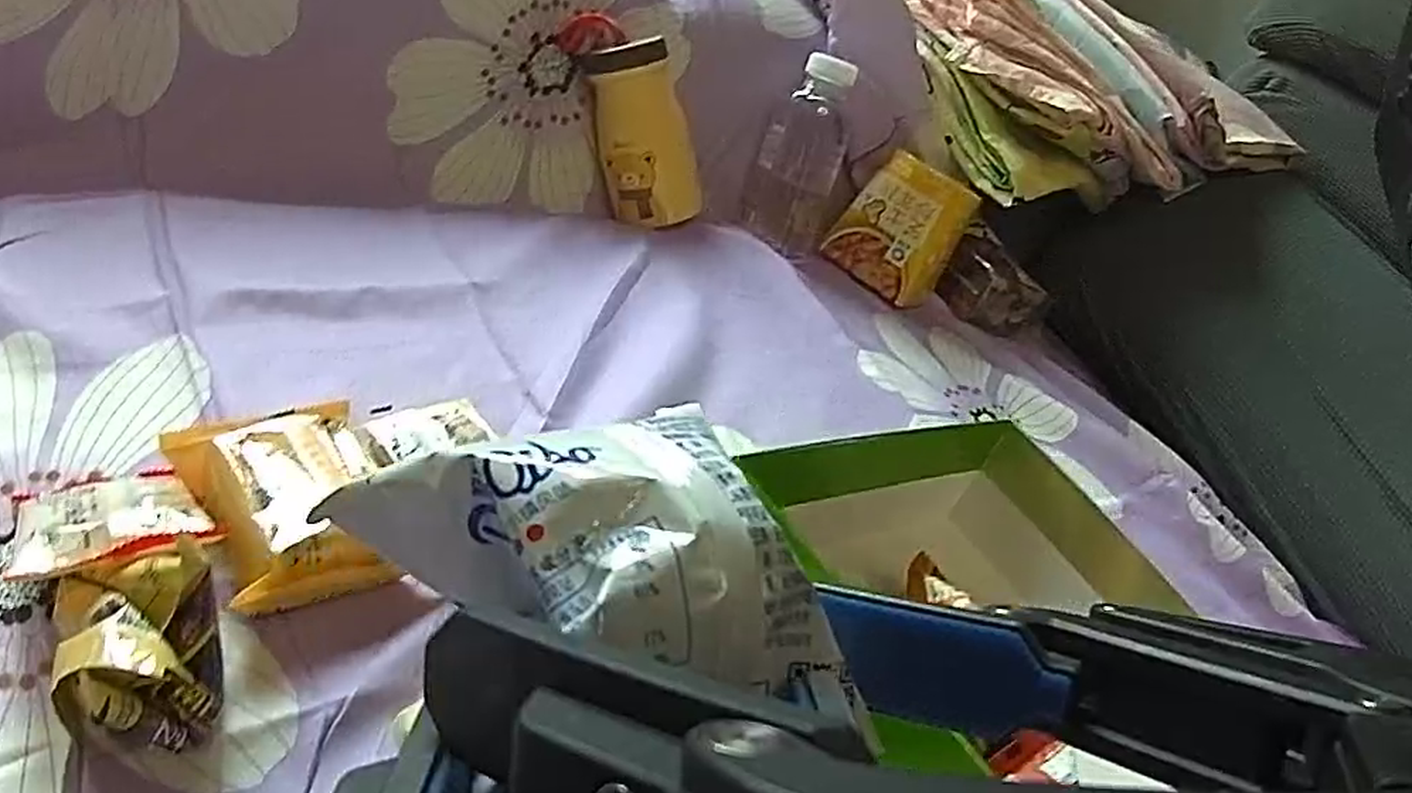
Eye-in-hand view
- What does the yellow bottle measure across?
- 0.068m
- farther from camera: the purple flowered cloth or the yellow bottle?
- the yellow bottle
